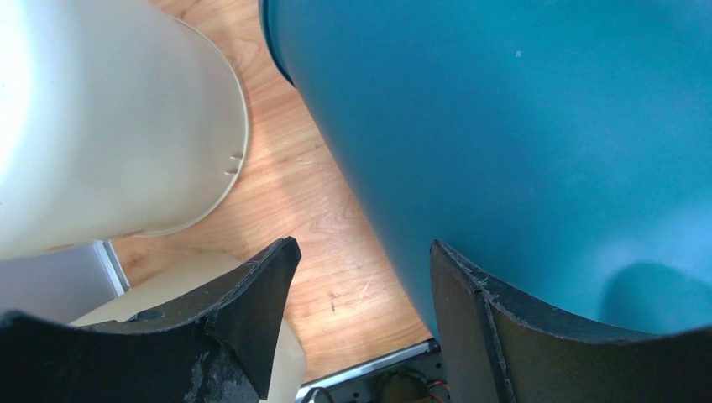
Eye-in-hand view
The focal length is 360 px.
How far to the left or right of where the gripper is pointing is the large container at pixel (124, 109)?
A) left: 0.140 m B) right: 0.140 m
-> A
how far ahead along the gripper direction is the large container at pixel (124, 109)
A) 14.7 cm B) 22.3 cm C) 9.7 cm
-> C
